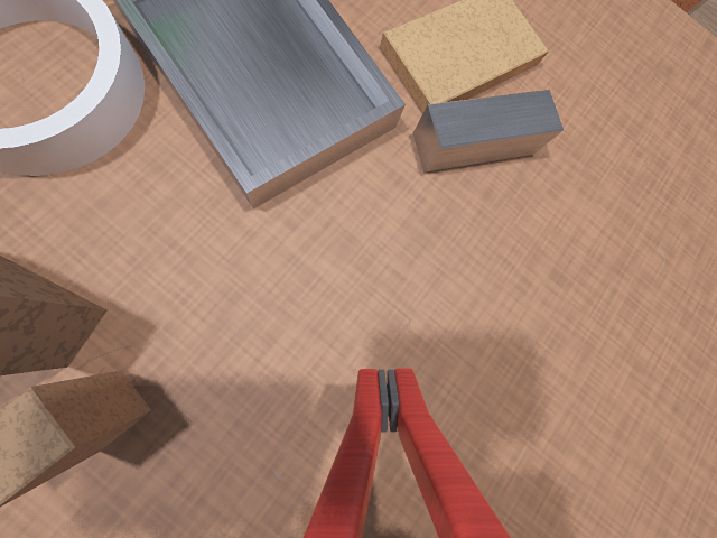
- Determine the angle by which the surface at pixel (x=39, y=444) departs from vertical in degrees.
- Around 90°
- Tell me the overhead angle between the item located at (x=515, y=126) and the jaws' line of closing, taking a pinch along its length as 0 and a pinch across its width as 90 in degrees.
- Around 13°
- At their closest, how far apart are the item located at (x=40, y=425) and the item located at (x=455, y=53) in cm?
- Around 19.8 centimetres
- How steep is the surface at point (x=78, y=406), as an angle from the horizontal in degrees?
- Around 90°
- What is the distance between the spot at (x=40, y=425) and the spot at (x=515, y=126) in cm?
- Around 22.0 centimetres
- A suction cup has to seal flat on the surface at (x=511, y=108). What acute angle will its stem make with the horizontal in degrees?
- Around 90°
